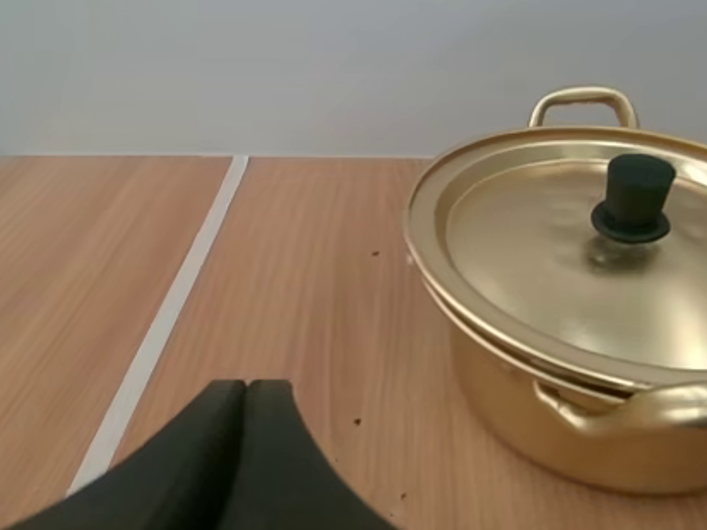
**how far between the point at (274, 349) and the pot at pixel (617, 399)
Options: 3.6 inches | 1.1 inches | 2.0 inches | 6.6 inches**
6.6 inches

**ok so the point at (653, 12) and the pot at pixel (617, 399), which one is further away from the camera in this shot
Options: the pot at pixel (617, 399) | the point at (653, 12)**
the point at (653, 12)

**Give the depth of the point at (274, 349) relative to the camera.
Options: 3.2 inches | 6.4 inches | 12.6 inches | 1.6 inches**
12.6 inches

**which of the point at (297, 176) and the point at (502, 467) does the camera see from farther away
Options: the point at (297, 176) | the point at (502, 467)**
the point at (297, 176)

